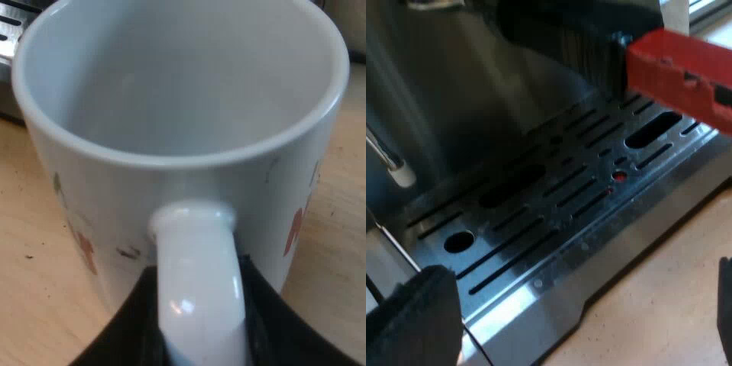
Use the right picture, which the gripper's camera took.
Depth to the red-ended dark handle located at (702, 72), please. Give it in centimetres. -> 13.4
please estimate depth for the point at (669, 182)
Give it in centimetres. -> 31.2
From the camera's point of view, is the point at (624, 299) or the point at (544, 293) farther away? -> point at (624, 299)
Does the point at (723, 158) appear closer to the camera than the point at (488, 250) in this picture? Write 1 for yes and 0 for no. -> 0
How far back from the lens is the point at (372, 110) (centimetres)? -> 28.7
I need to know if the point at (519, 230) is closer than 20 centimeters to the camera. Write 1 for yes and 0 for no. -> 0
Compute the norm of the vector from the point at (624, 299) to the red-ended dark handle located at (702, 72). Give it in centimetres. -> 20.5
